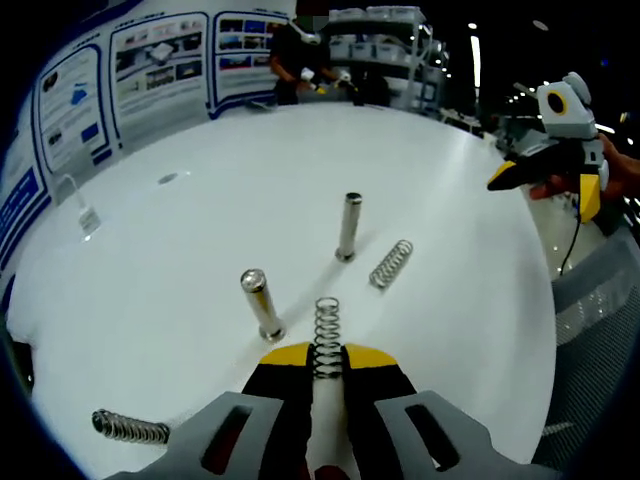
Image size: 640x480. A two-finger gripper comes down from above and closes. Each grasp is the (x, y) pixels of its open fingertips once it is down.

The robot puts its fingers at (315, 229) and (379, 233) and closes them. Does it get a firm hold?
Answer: Yes

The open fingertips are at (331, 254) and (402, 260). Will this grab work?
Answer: No

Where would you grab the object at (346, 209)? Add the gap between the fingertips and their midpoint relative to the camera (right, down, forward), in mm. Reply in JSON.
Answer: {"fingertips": [[332, 247], [362, 215]], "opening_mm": 47, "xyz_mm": [19, -11, 160]}

